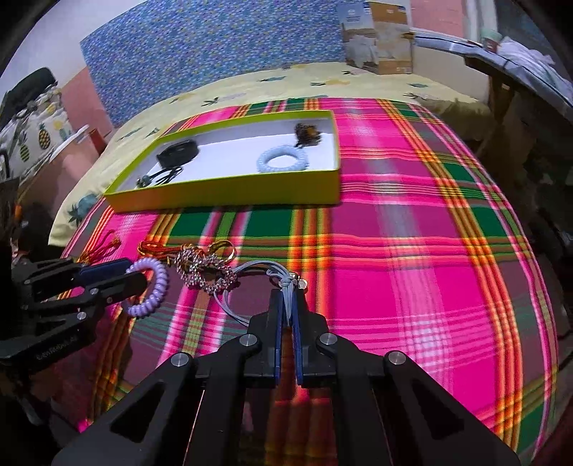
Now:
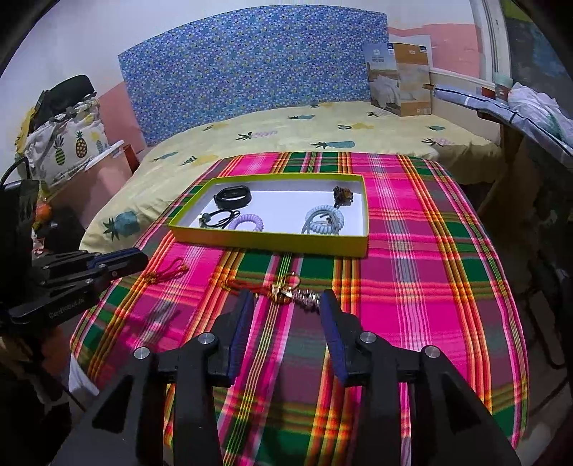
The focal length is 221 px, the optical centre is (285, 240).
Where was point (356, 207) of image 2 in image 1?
[324, 144]
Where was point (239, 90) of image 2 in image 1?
[205, 58]
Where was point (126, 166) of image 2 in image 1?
[93, 150]
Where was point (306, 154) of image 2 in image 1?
[268, 103]
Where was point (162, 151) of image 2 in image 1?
[128, 129]
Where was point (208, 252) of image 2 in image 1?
[142, 218]
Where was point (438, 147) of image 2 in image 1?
[421, 100]
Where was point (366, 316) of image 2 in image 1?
[344, 289]
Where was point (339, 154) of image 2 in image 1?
[306, 100]
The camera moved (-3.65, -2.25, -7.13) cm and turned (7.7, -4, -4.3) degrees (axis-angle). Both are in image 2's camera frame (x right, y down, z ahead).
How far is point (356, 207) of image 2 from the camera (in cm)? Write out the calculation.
Match in image 1: (324, 144)
Lens distortion: too large to triangulate
Depth by eye ≈ 31.9 cm
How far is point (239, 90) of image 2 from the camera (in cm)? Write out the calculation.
Match in image 1: (205, 58)
Lens distortion: too large to triangulate
Depth by eye ≈ 120.7 cm
